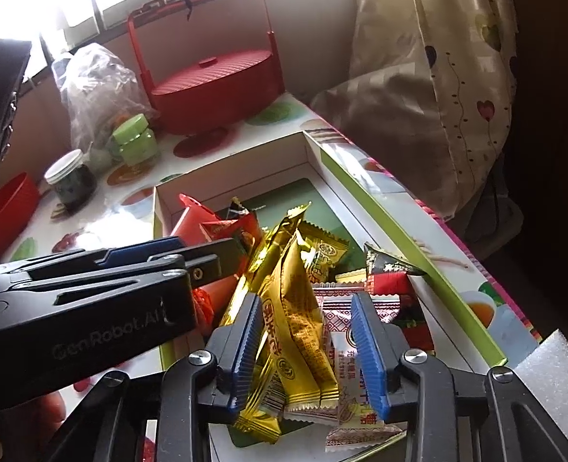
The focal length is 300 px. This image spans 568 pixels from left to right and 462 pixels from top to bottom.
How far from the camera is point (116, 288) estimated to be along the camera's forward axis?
79mm

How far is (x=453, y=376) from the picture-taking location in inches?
2.76

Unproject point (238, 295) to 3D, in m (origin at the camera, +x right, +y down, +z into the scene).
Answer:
(-0.025, 0.036, 0.160)

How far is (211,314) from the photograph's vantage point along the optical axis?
15.3 cm

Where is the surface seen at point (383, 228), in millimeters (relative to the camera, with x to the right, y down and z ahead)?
(62, -1, 178)

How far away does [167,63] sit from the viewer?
497 mm

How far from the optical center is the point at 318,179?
10.25 inches

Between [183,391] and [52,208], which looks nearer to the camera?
[183,391]

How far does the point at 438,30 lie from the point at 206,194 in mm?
497

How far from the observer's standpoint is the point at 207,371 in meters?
0.075

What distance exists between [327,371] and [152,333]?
69 mm

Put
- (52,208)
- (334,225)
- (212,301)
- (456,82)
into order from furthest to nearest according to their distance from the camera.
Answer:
(456,82), (52,208), (334,225), (212,301)

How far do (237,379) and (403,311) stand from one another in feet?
0.272

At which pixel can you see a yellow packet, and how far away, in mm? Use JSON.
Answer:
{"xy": [297, 340], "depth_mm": 116}

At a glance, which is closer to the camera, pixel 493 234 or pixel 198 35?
pixel 198 35

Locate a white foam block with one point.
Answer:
(564,383)

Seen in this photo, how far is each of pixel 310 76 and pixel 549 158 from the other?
643 millimetres

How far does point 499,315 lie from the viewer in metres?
0.138

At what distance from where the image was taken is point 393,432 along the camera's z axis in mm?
107
